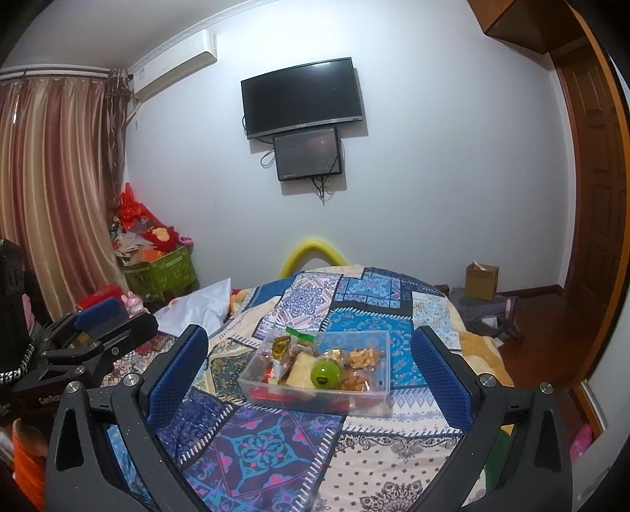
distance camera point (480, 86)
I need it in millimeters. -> The camera is 959 mm from point (480, 86).
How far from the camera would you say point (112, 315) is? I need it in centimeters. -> It's 18.0 cm away.
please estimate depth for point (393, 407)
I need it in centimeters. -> The depth is 34.2 cm.
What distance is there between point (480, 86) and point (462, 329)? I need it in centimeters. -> 155.6 cm or so.
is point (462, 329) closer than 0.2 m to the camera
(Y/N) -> N
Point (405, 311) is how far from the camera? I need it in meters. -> Depth: 0.611 m.
